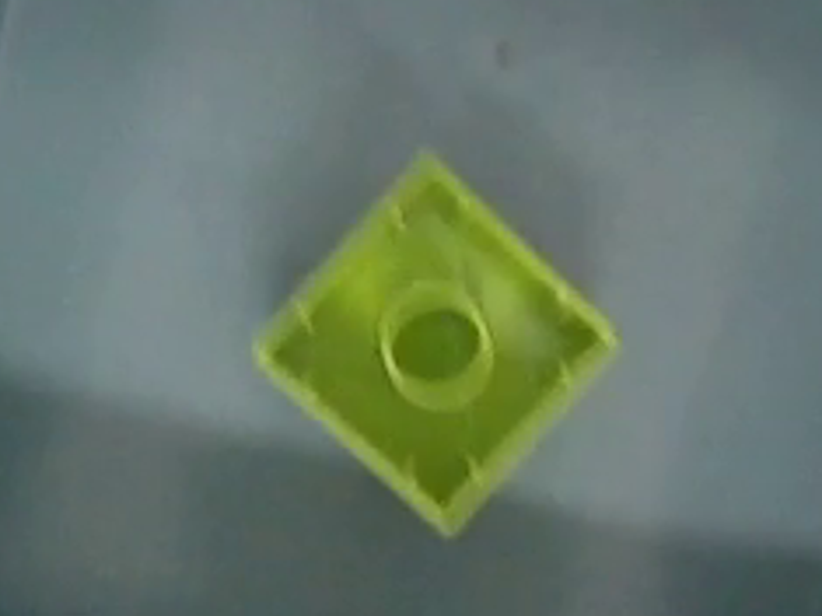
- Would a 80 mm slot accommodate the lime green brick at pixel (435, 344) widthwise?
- yes
